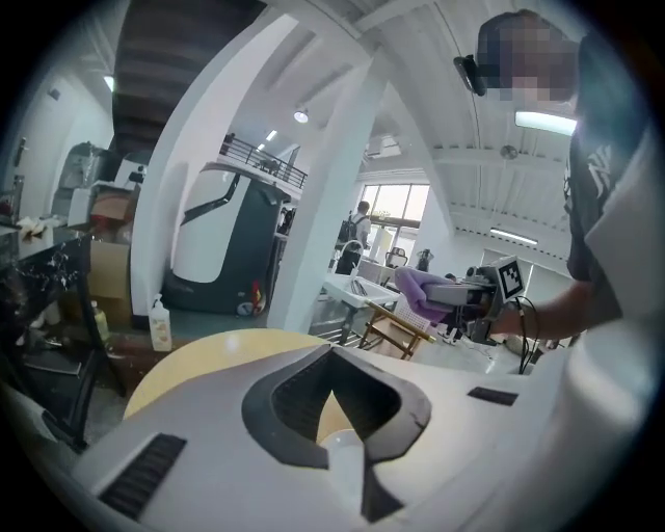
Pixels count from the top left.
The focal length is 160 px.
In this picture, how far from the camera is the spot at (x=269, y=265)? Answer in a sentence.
Seen from the camera, the spot at (x=269, y=265) lies at a depth of 48.3 inches.
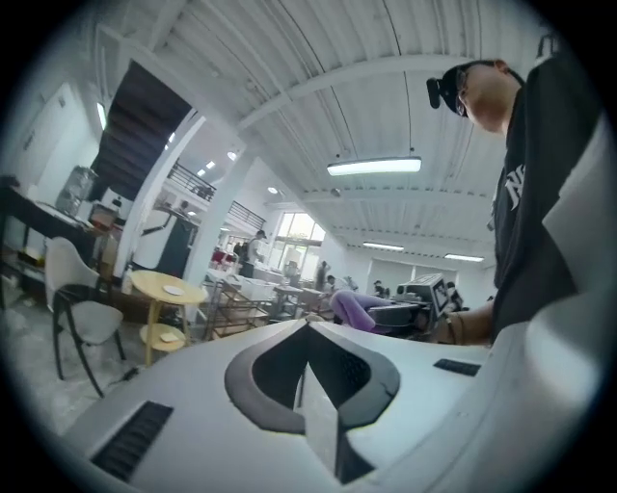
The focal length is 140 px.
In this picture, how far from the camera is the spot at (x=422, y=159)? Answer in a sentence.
Seen from the camera, the spot at (x=422, y=159) lies at a depth of 56.7 inches.
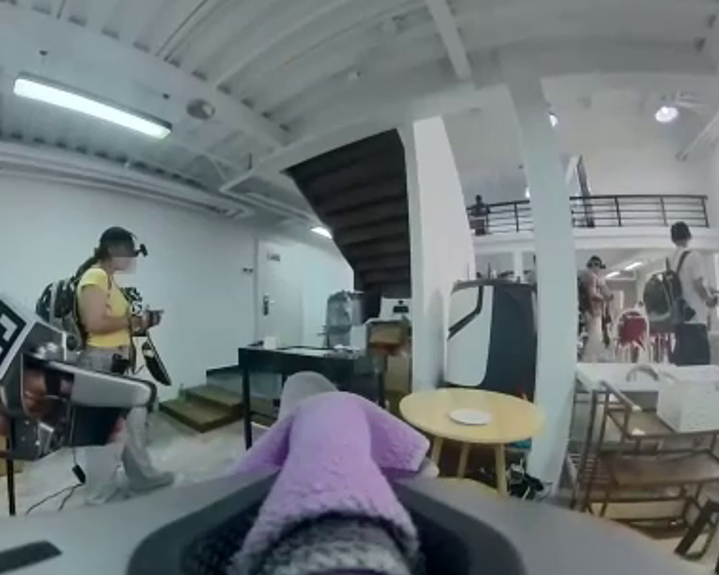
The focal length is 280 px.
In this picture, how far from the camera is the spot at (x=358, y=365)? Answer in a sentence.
Seen from the camera, the spot at (x=358, y=365) lies at a depth of 60.6 inches.
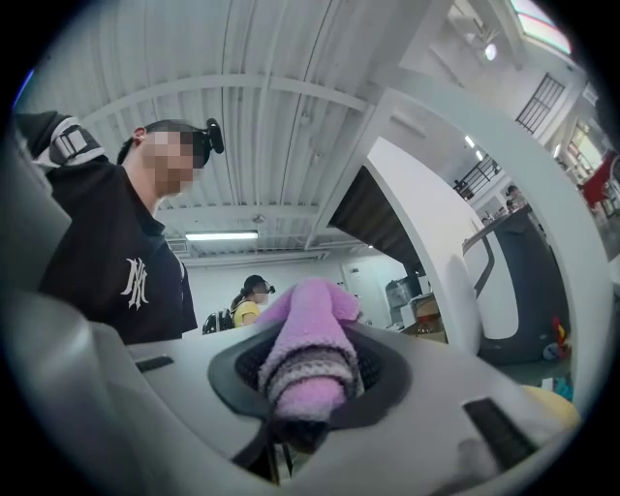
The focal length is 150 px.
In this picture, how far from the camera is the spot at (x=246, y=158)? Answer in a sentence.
Seen from the camera, the spot at (x=246, y=158) lies at a depth of 58.2 inches.
